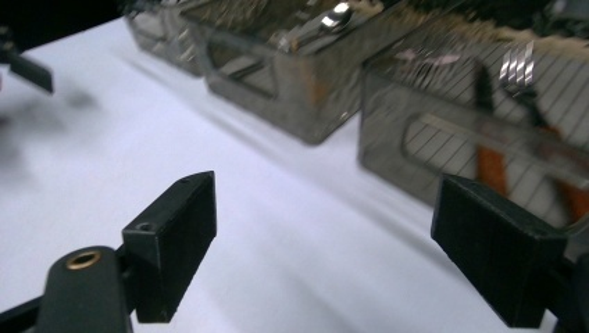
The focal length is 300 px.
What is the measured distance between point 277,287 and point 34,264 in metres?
0.159

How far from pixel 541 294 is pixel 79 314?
88 mm

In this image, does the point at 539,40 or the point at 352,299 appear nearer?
the point at 352,299

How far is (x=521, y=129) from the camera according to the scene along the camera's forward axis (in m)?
0.120

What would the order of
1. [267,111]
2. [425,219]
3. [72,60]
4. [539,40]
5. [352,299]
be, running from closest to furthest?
[352,299] → [425,219] → [267,111] → [539,40] → [72,60]

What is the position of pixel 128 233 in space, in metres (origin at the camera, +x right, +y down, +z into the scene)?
(-0.034, 0.014, 0.062)

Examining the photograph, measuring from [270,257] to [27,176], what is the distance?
22.9cm

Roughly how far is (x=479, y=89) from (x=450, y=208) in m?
0.224

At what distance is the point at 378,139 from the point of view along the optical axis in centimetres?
18.4

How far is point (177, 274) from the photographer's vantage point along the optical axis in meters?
0.071

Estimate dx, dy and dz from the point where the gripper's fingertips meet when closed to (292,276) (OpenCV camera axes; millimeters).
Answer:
(-10, 54, 54)

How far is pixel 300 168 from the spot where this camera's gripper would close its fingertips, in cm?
11.0

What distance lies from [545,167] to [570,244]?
0.032 meters

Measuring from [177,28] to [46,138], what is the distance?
0.542 ft

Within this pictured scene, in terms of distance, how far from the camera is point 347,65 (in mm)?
214

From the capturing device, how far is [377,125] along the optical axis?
7.02 inches

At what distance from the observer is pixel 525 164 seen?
126mm

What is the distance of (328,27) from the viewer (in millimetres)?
367

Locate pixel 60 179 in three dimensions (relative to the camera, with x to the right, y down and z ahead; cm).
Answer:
(-19.1, 1.1, 24.5)

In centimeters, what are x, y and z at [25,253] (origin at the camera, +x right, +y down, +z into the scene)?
(-17.7, 5.7, 19.8)

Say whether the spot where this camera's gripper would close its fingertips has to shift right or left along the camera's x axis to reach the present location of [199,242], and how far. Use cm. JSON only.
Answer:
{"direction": "left", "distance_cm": 3.5}

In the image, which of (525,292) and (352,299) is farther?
(352,299)

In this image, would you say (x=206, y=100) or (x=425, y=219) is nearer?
(x=425, y=219)

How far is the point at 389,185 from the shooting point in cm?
20.2

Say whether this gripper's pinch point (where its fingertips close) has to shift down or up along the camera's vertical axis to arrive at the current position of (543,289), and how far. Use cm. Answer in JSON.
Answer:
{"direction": "down", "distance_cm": 2.0}

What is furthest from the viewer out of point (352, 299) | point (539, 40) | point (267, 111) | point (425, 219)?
point (539, 40)

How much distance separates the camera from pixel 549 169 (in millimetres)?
121
